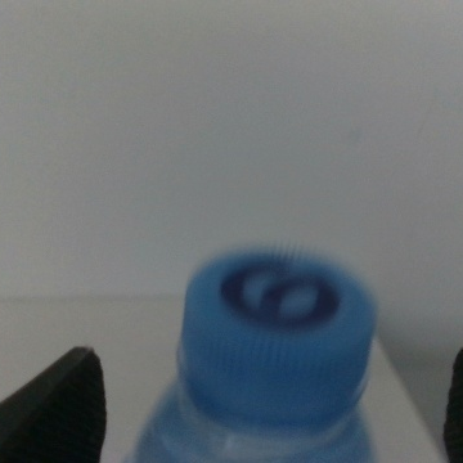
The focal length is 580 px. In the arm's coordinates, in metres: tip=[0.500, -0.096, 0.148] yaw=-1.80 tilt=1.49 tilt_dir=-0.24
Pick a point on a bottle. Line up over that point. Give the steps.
Bottle: pixel (257, 404)
Where the gripper would land: below the picture
Offset right in the picture ≈ 0.007 m
Offset up in the picture ≈ 0.132 m
Picture right, in the arm's axes = (cos(yaw), sin(yaw)) = (cos(-1.80), sin(-1.80)) = (-0.227, -0.974)
Picture up, in the arm's axes = (-sin(yaw), cos(yaw)) = (0.974, -0.227)
Move = offset right × picture right + offset up × picture up = 0.007 × (-0.227, -0.974) + 0.132 × (0.974, -0.227) = (0.127, -0.037) m
Goal = tip + move = (0.500, -0.096) + (0.127, -0.037) = (0.627, -0.133) m
Distance to move = √(0.127² + (-0.037)²) = 0.132 m
Lined up to begin with (within 0.02 m)? 0.132 ≥ 0.02, so no
